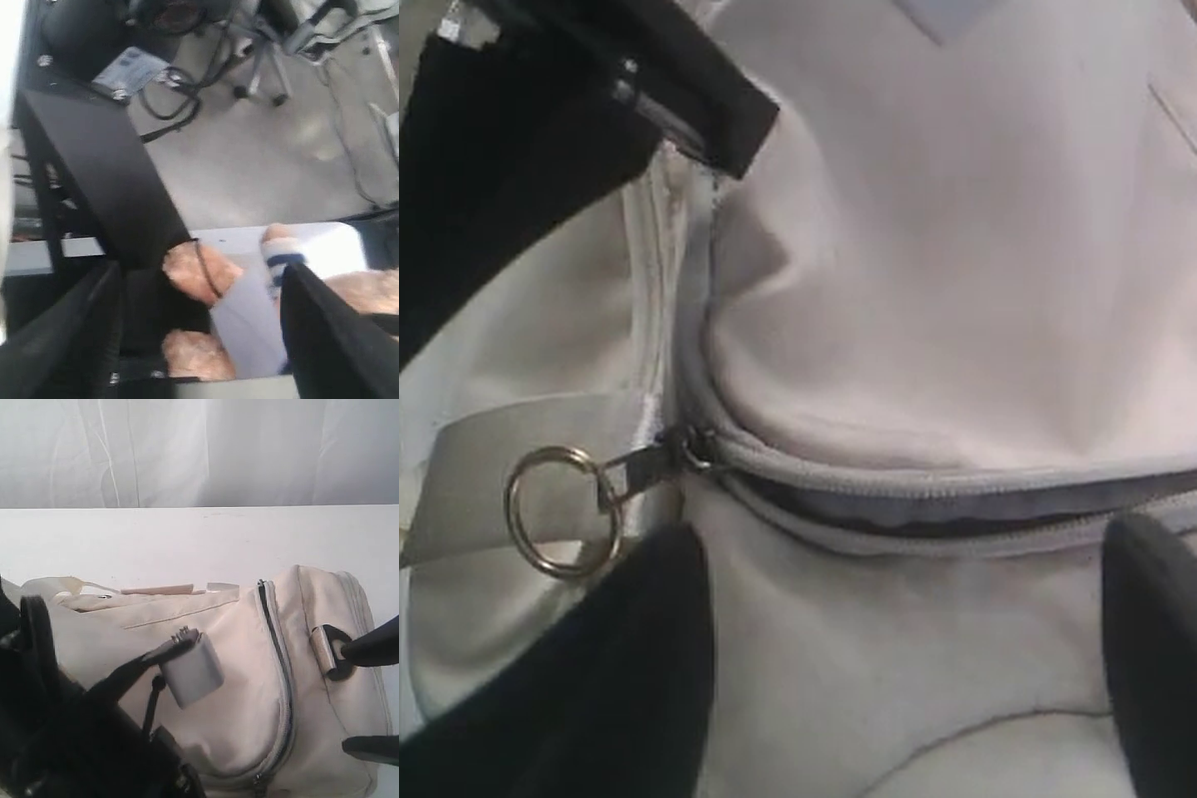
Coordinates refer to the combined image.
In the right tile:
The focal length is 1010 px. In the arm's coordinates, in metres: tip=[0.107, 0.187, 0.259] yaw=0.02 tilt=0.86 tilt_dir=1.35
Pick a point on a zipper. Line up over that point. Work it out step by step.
Zipper: at (1057, 493)
Spot straight below the gripper: (728, 724)
Offset right in the image ≈ 0.079 m
Offset up in the image ≈ 0.058 m
Image right, in the arm's axes = (cos(yaw), sin(yaw)) = (cos(0.02), sin(0.02)) = (1.000, 0.020)
Image up, in the arm's axes = (-sin(yaw), cos(yaw)) = (-0.020, 1.000)
Move = offset right * image right + offset up * image up = 0.079 * (1.000, 0.020) + 0.058 * (-0.020, 1.000) = (0.078, 0.060) m
Target = tip + move = (0.107, 0.187) + (0.078, 0.060) = (0.185, 0.247) m
Length of the move = sqrt(0.078^2 + 0.060^2) = 0.098 m
Lined up before moving (within 0.02 m)? 0.098 >= 0.02, so no
